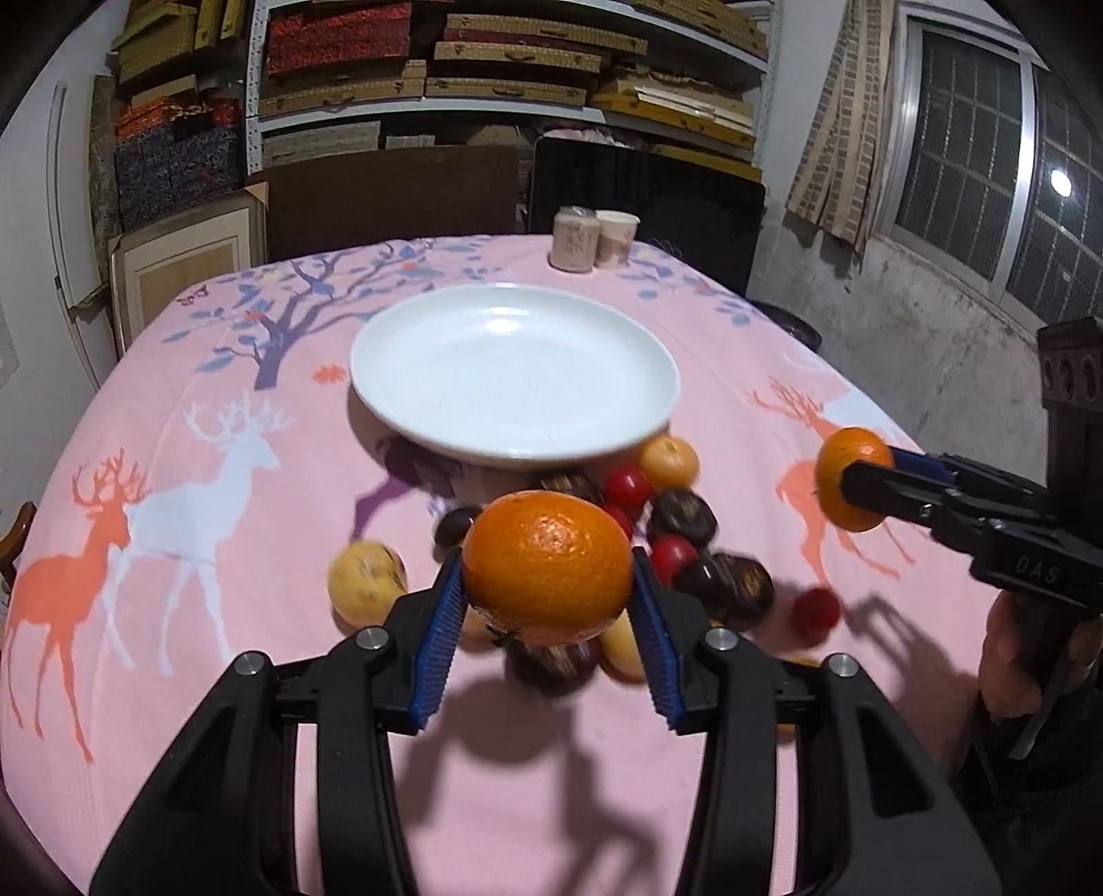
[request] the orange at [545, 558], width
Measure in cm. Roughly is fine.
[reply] Roughly 4 cm.
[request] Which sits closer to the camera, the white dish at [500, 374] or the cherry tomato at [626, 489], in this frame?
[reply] The cherry tomato is nearer the lens.
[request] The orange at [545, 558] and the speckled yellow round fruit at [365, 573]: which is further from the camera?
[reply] Farther: the speckled yellow round fruit
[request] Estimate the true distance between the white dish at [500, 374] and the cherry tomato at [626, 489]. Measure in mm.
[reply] Looks like 154 mm.
